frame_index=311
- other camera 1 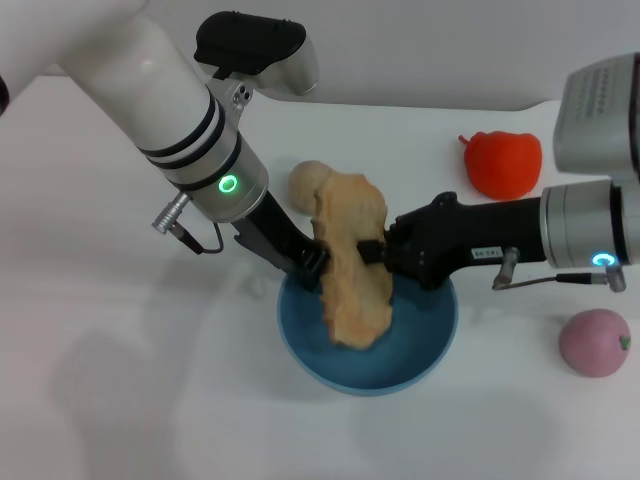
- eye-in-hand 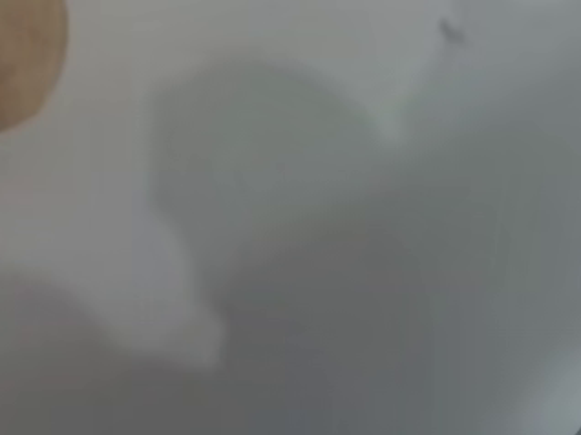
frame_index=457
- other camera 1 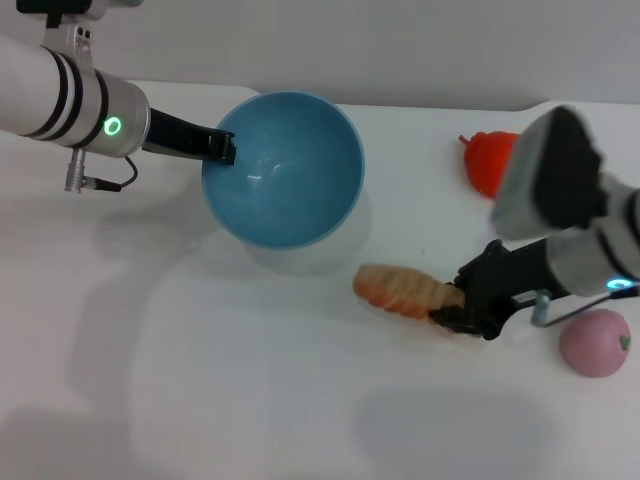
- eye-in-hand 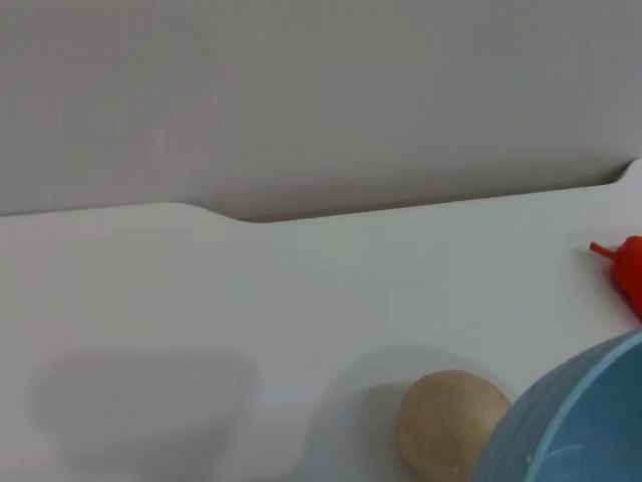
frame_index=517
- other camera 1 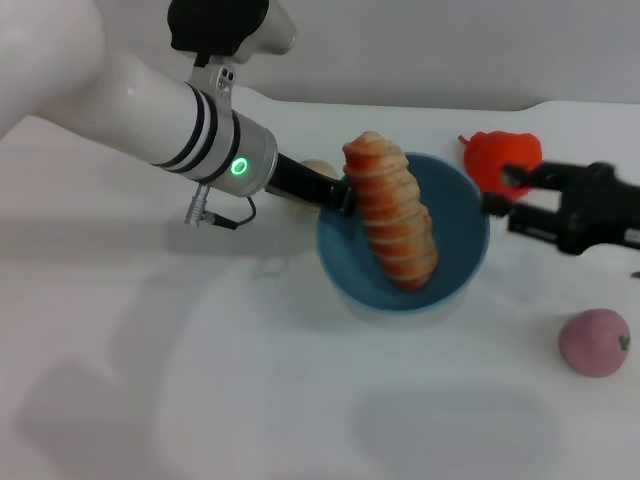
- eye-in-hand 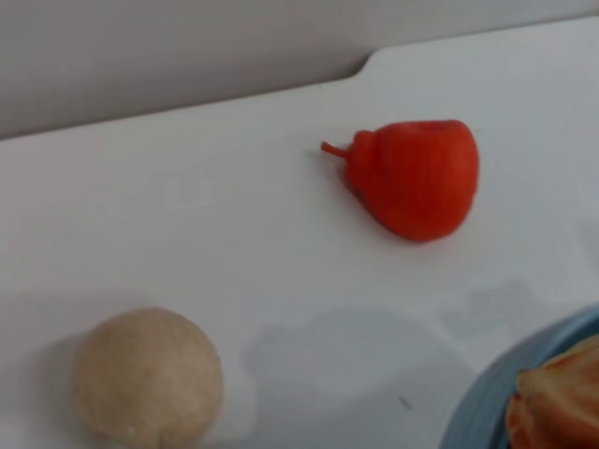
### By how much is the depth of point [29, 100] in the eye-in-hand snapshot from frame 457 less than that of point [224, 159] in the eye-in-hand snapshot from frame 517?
0.065 m

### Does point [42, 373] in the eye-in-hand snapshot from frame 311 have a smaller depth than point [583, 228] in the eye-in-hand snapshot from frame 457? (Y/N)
Y

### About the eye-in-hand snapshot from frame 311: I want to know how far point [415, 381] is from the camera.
0.280 m

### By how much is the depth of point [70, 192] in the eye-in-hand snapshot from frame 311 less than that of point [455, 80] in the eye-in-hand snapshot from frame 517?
0.231 m

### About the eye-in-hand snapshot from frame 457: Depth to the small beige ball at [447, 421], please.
0.288 m

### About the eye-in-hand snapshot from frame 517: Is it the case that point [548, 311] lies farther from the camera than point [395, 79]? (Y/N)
N

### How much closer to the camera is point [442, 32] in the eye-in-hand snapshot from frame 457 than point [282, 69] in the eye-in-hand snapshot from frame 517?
0.093 m

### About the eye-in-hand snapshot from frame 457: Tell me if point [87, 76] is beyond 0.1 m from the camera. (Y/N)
Y

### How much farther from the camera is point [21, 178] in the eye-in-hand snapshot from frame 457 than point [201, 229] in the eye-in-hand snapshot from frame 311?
0.063 m

